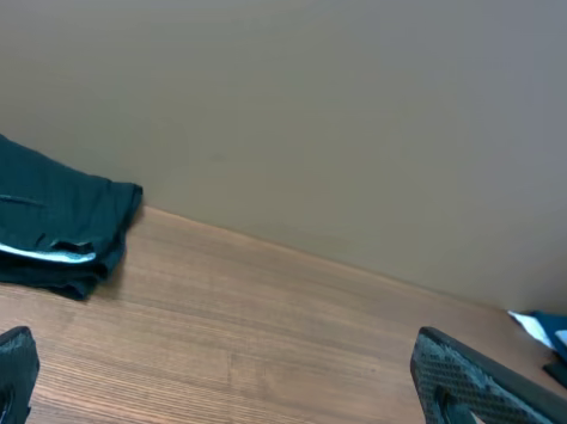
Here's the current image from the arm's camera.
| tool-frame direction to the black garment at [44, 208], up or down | down |
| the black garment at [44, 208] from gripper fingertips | 429 millimetres |
